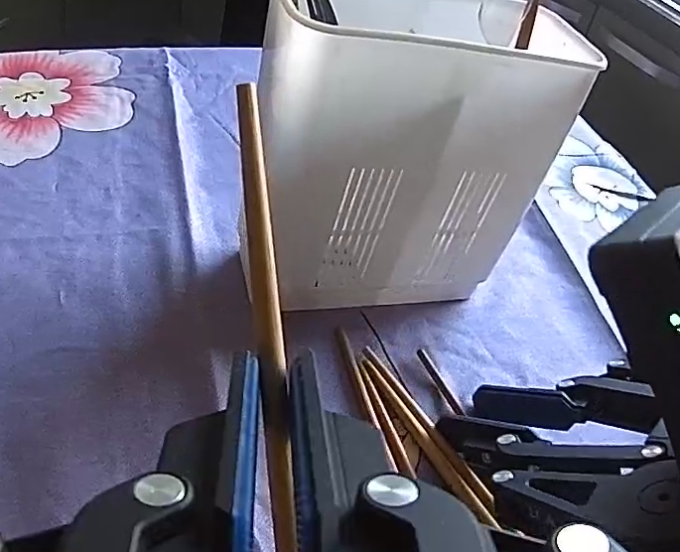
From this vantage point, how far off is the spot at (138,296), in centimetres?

Depth: 29.0 centimetres.

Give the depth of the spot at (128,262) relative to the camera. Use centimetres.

Close to 30.2 centimetres.

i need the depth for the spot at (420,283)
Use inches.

The depth is 12.4 inches.

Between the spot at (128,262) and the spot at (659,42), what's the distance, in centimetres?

I'd say 75.5 centimetres.

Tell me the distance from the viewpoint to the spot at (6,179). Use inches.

About 12.6 inches.

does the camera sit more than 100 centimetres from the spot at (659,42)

Nope.

